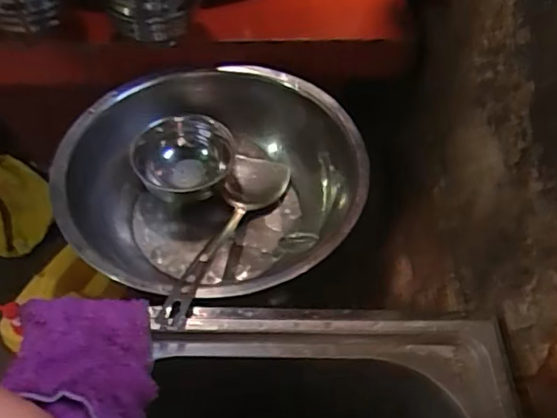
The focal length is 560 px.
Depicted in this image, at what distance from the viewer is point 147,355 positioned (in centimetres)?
53.6

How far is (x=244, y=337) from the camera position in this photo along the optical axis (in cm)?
55.2

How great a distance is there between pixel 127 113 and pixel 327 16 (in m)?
0.349

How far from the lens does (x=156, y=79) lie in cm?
81.7

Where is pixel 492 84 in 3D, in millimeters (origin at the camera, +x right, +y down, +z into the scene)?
(232, -135, 607)

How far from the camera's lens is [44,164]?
58.94 inches

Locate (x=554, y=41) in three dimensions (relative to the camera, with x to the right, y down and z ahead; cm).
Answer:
(24.1, -14.6, 48.8)

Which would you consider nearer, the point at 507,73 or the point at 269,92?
the point at 507,73

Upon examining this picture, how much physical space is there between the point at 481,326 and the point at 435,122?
43.6cm

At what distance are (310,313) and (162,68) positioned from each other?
1.454 feet

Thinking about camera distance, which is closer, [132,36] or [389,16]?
[132,36]

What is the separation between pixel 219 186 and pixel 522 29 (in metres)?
0.399

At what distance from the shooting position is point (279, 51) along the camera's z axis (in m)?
0.803

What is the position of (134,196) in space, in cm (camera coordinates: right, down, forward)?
(-19.8, -1.8, 76.7)

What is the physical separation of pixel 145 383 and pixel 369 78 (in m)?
0.555

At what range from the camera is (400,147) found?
0.953 meters

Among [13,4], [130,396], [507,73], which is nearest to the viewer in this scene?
[130,396]

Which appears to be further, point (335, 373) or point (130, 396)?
point (335, 373)

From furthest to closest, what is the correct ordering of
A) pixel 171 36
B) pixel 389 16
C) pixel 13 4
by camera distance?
pixel 389 16, pixel 171 36, pixel 13 4

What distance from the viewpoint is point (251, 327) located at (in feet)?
1.820

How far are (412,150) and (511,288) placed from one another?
415 mm

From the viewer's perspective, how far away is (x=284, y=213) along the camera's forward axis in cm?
77.4

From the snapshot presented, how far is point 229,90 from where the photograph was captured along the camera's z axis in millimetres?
825
